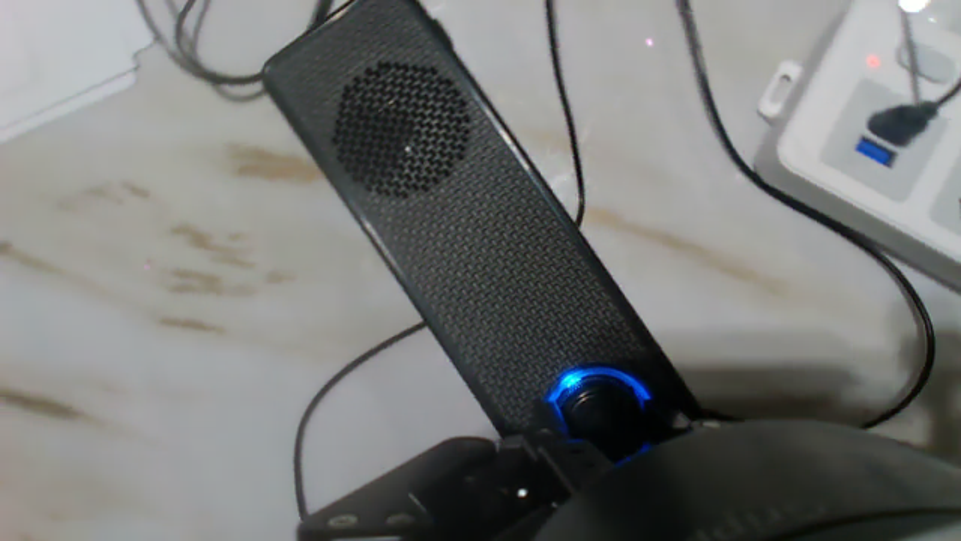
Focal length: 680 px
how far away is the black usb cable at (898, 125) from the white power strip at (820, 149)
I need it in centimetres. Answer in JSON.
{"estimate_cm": 2.5}
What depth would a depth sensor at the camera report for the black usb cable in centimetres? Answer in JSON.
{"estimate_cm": 22.9}
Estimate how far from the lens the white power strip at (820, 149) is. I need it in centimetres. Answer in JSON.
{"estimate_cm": 23.9}
